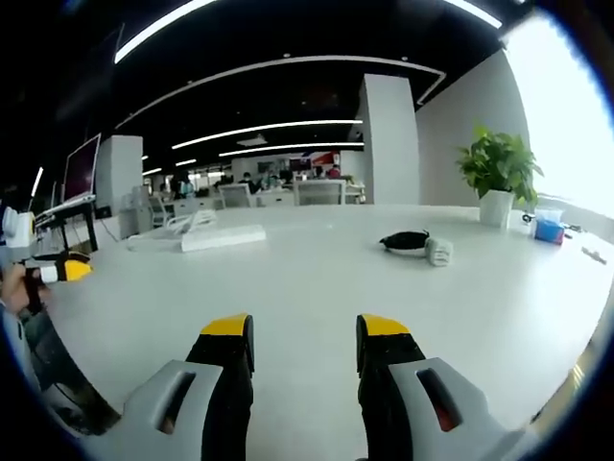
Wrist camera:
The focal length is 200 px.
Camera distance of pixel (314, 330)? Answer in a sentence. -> Judging by eye, pixel (314, 330) is 16.8 centimeters from the camera.
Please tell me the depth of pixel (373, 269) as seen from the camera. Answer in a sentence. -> Seen from the camera, pixel (373, 269) lies at a depth of 30.7 centimeters.
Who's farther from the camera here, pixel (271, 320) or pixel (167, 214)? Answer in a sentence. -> Depth comparison of pixel (271, 320) and pixel (167, 214): the farther is pixel (167, 214).
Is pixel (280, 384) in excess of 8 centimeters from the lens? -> yes
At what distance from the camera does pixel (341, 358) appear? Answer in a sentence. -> The depth of pixel (341, 358) is 13.0 centimeters.
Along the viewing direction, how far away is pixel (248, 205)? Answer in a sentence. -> The photo places pixel (248, 205) at a depth of 257.1 centimeters.
